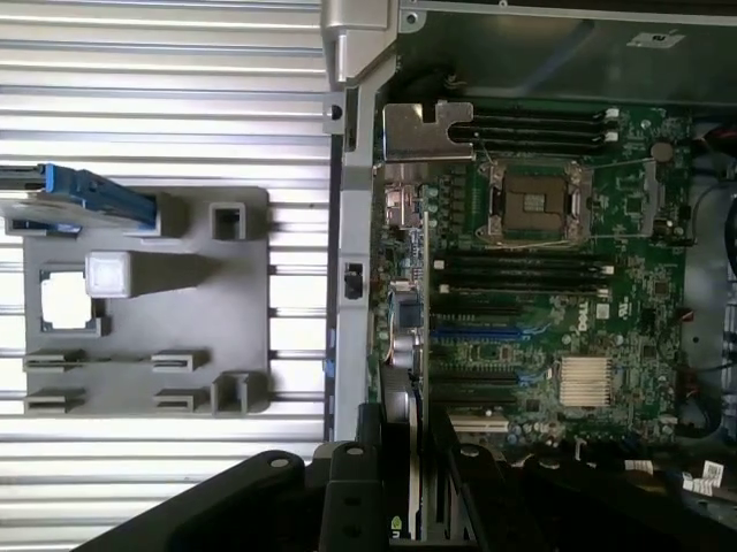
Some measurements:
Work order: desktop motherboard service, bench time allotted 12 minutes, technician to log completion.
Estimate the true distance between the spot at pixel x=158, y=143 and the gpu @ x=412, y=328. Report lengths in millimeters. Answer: 361 mm
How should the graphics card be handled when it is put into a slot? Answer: Hold it by its edges and line it up straight with the slot before pressing gently.
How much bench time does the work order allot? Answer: The work order allots 12 minutes of bench time.
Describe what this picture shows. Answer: A black gripper holds a circuit card above an open computer case with a green motherboard, beside a gray holder with parts in it.
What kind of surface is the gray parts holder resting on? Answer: It rests on a ridged, silvery metallic-looking surface.
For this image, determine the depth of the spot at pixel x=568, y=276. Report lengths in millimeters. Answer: 396 mm
